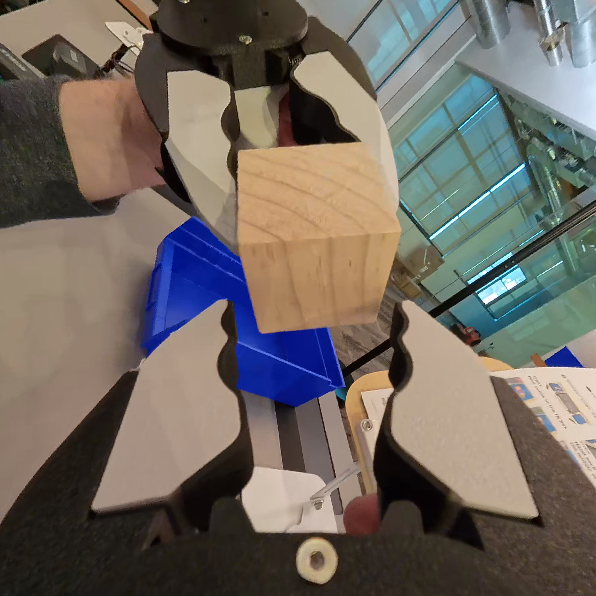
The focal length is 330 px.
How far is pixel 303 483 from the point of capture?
464mm

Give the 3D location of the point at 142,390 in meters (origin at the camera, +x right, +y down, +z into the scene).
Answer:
(-0.038, 0.024, 0.083)

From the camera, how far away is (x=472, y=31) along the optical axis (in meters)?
4.411

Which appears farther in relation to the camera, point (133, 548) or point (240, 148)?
point (240, 148)

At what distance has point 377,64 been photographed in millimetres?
4831

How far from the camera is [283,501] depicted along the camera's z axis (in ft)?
1.375

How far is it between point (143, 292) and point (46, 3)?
0.971m

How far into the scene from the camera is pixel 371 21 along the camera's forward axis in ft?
14.831

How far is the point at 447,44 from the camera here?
4633mm

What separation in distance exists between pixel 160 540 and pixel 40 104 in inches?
10.75

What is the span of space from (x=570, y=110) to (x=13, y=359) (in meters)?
4.191

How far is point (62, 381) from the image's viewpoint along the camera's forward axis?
0.337 m

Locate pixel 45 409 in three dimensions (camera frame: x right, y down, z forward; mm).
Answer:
(-232, 106, 312)

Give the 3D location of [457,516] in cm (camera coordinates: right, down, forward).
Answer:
(2.9, 4.0, 5.6)

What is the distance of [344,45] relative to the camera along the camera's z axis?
18.0cm

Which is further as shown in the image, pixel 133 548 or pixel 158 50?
pixel 158 50

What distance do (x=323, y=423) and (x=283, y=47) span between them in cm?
55.6

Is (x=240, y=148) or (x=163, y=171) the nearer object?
(x=163, y=171)

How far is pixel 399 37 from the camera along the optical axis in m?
4.677

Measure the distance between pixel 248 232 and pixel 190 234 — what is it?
1.498ft

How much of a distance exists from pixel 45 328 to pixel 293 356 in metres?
0.382
